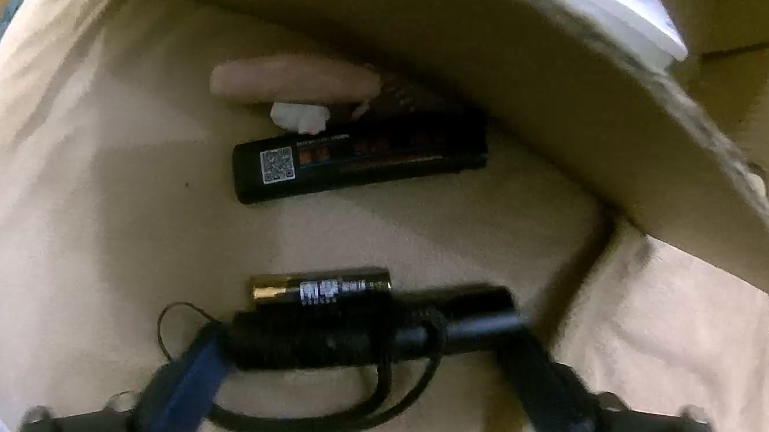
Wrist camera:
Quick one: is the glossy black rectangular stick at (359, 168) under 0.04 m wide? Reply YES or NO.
YES.
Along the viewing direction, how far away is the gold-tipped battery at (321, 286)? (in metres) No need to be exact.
0.10
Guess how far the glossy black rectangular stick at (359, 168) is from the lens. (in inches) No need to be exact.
4
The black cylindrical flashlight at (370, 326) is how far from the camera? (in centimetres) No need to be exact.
9
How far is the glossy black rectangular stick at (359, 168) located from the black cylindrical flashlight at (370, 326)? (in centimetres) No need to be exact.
4
